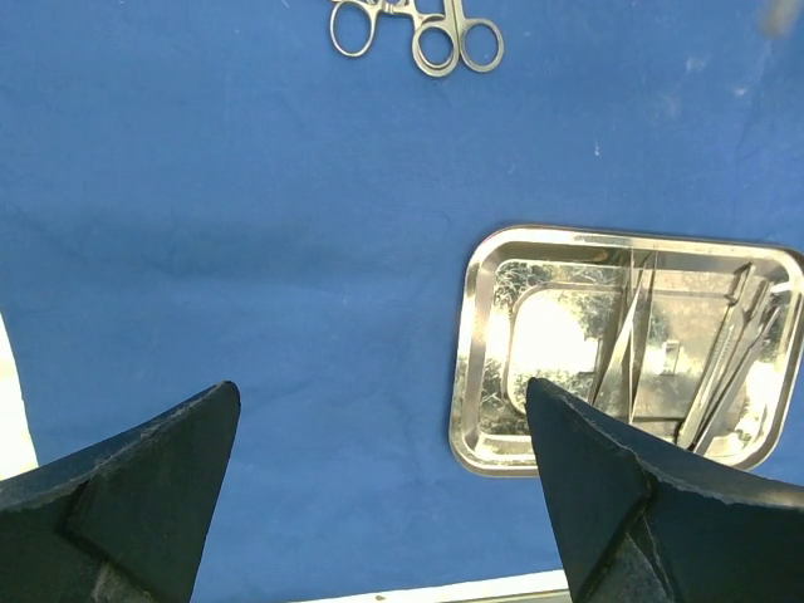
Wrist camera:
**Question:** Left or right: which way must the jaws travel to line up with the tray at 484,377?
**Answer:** right

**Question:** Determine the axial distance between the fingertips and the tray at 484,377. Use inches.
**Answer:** 3.7

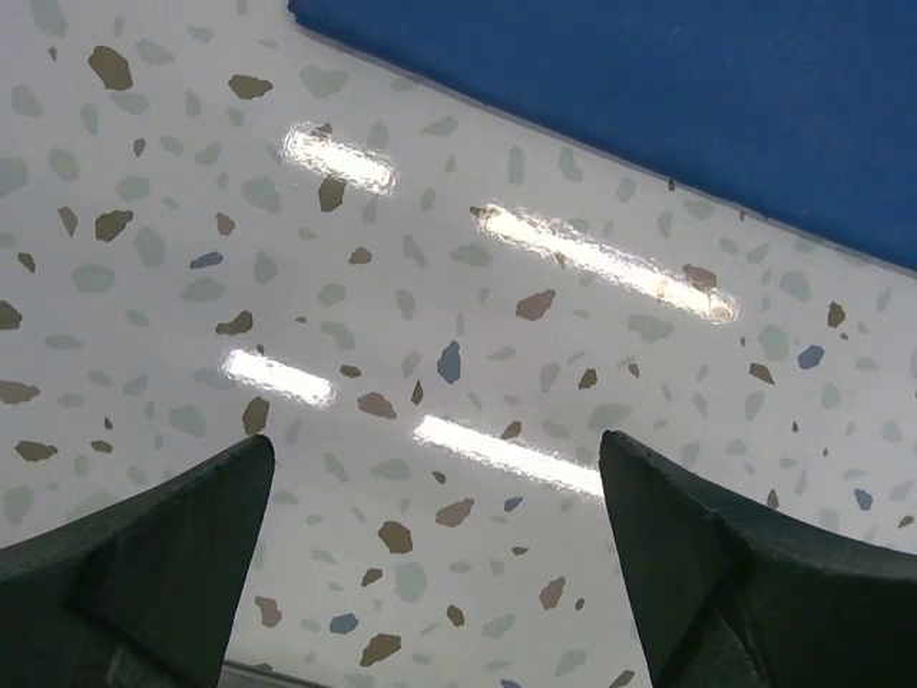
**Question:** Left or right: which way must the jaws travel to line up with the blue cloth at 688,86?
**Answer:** right

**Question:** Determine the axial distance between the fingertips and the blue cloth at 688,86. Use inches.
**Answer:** 7.6

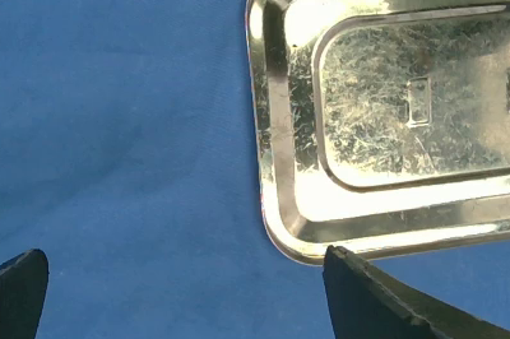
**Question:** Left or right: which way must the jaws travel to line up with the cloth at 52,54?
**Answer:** left

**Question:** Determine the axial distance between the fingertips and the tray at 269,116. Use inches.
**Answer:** 4.5

